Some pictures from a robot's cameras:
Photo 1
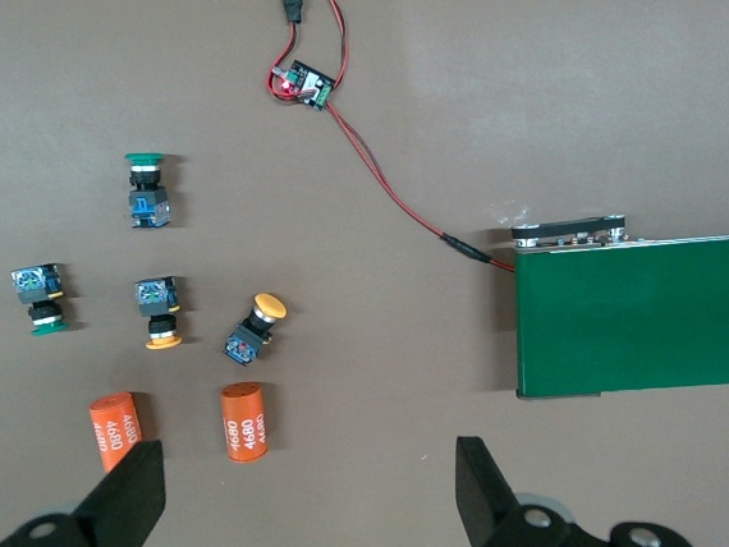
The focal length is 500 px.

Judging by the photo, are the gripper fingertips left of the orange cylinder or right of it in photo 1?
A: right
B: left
A: right
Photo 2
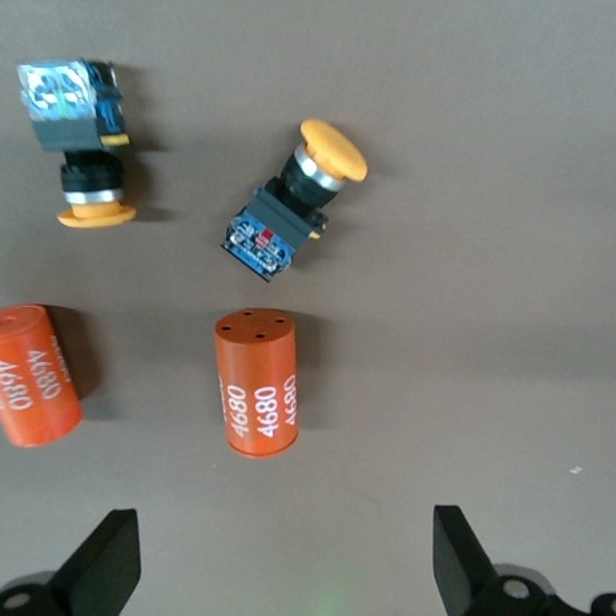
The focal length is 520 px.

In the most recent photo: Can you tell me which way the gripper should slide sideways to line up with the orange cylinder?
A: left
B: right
A: left
